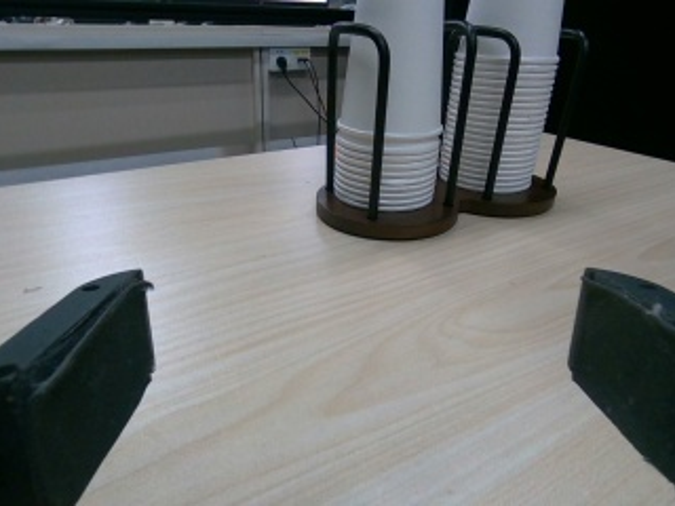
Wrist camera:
**Question:** Which one is more in the foreground, the spot at (176, 47) or the spot at (70, 393)?
**Answer:** the spot at (70, 393)

**Question:** 20 cm — is the spot at (106, 176) closer than that to the camera? Write 1 for yes and 0 for no.
**Answer:** 0

**Question:** Please tell me whether the spot at (3, 458) or the spot at (91, 138) is farther from the camera.
**Answer:** the spot at (91, 138)

**Question:** Where along the depth axis is the spot at (201, 91), counting from the camera?
**Answer:** 159.3 cm

